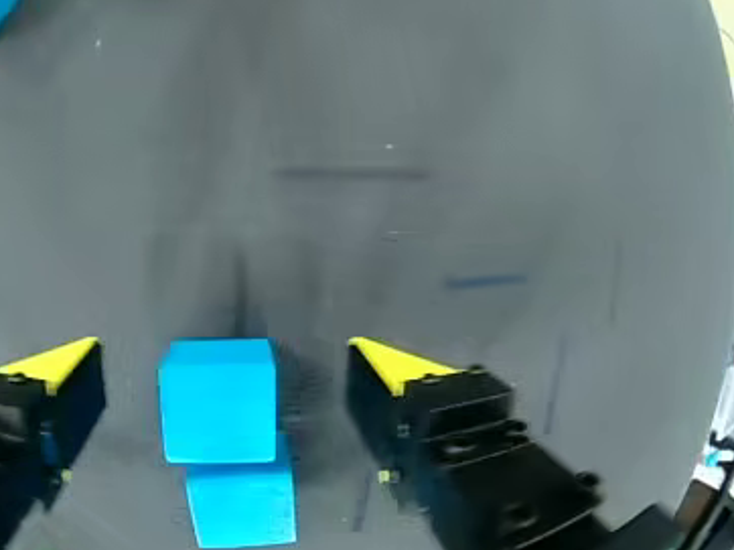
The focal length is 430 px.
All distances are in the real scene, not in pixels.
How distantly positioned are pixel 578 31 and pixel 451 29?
0.073 metres

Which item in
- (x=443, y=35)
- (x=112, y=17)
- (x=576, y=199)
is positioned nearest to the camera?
(x=112, y=17)

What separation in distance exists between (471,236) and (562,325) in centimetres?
6.1

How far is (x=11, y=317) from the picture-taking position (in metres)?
0.108

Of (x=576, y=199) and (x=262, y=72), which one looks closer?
(x=262, y=72)

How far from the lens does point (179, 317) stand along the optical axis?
0.410 ft

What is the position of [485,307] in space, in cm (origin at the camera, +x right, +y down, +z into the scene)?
(4.4, 1.3, 15.4)

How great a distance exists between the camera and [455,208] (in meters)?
0.145

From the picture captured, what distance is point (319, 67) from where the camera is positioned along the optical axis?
127mm

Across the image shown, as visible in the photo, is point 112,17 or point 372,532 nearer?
point 112,17

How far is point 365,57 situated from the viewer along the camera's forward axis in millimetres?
131

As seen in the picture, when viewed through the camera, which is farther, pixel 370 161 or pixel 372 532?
pixel 372 532

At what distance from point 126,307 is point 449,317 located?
10.8cm

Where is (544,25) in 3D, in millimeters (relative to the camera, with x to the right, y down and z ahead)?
(84, -97, 150)

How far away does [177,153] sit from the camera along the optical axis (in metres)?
0.118

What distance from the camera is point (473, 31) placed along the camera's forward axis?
5.55 inches

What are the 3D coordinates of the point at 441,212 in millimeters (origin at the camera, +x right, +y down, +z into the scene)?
(26, -20, 144)

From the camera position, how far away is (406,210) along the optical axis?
0.461 feet

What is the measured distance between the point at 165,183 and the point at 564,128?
15.3cm

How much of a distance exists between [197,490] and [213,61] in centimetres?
13.1

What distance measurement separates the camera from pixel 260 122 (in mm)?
124

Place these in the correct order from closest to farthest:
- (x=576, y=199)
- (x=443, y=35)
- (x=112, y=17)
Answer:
(x=112, y=17)
(x=443, y=35)
(x=576, y=199)

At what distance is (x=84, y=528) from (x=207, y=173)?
0.151 meters
